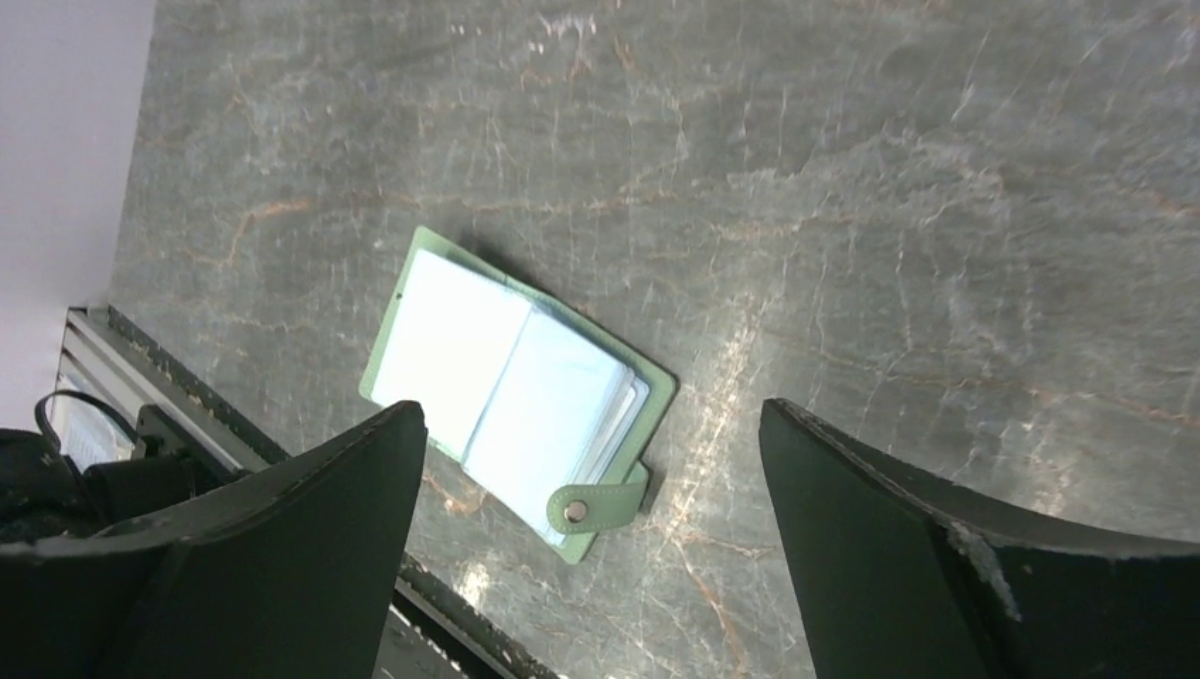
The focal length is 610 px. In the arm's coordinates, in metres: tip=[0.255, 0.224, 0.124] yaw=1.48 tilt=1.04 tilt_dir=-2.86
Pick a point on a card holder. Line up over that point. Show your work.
Card holder: pixel (589, 509)
Spot straight below the gripper: (747, 396)
Gap right in the picture ≈ -0.057 m
Gap up in the picture ≈ -0.046 m
Picture right, in the arm's axes = (cos(yaw), sin(yaw)) = (cos(1.48), sin(1.48)) = (0.091, 0.996)
Picture up, in the arm's axes = (-sin(yaw), cos(yaw)) = (-0.996, 0.091)
Move = gap right × picture right + gap up × picture up = -0.057 × (0.091, 0.996) + (-0.046) × (-0.996, 0.091) = (0.041, -0.061) m
Goal = tip + move = (0.255, 0.224) + (0.041, -0.061) = (0.296, 0.163) m
Length of the move = √(0.041² + (-0.061)²) = 0.073 m
Lined up already (within 0.02 m)? 0.073 ≥ 0.02, so no
